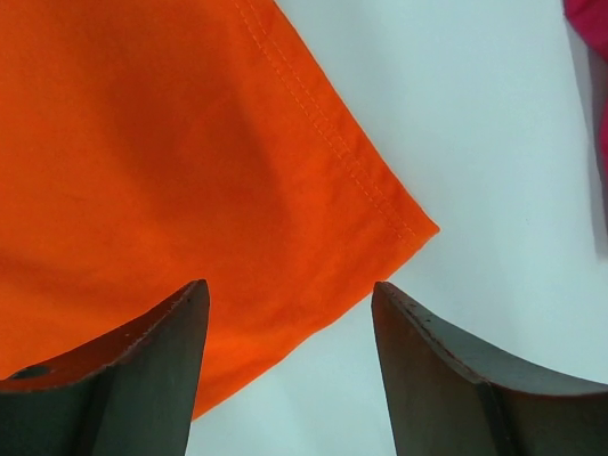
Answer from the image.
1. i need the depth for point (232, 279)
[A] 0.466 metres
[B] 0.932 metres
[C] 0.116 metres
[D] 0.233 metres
D
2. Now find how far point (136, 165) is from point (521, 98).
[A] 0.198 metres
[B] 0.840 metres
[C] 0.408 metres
A
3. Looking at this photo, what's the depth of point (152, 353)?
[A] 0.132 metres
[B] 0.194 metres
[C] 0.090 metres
C
